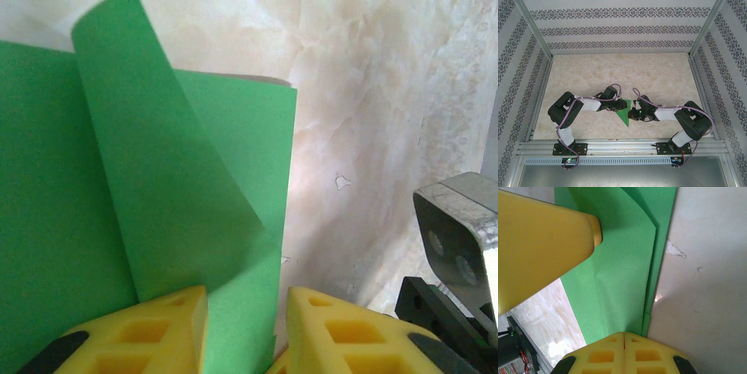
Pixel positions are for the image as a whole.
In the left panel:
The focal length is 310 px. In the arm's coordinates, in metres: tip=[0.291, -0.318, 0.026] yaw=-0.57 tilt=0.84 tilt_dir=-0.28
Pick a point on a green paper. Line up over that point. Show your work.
Green paper: at (55, 202)
Where the gripper would land: (233, 294)
Gap right in the image ≈ -0.045 m
Gap up in the image ≈ 0.039 m
Image right, in the arm's axes = (cos(yaw), sin(yaw)) = (cos(-0.57), sin(-0.57)) = (0.842, -0.540)
Image up, in the arm's axes = (-sin(yaw), cos(yaw)) = (0.540, 0.842)
Move = gap right × image right + gap up × image up = -0.045 × (0.842, -0.540) + 0.039 × (0.540, 0.842) = (-0.017, 0.057) m
Goal = tip + move = (0.291, -0.318) + (-0.017, 0.057) = (0.274, -0.261) m
Distance to move = √((-0.017)² + 0.057²) = 0.059 m
Lined up to begin with (within 0.02 m)? 0.059 ≥ 0.02, so no
